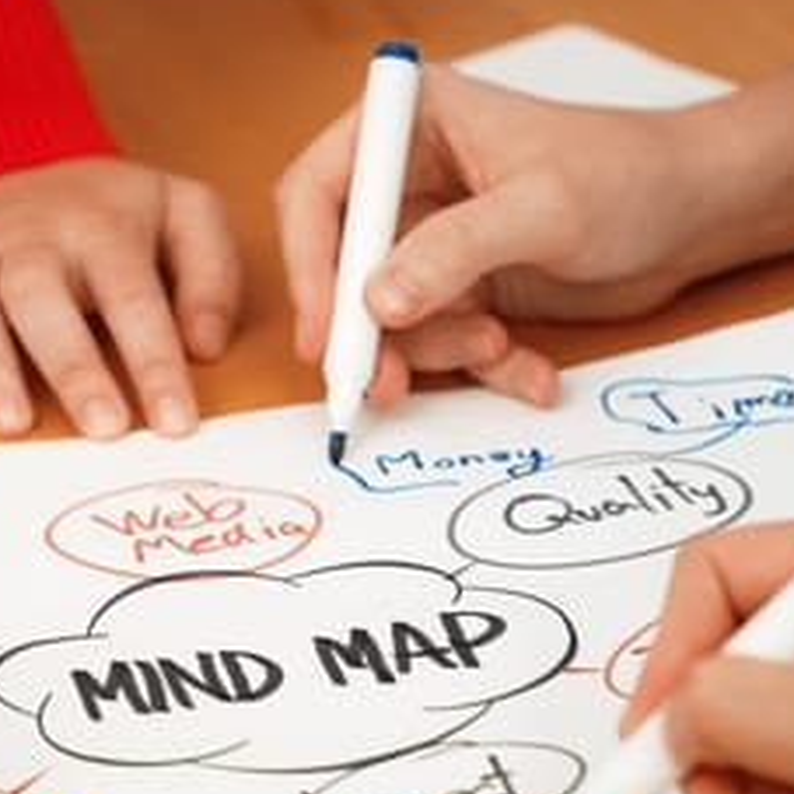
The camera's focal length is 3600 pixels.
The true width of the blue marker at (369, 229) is 0.5 inches.
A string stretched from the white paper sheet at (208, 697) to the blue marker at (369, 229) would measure 6.7 inches.
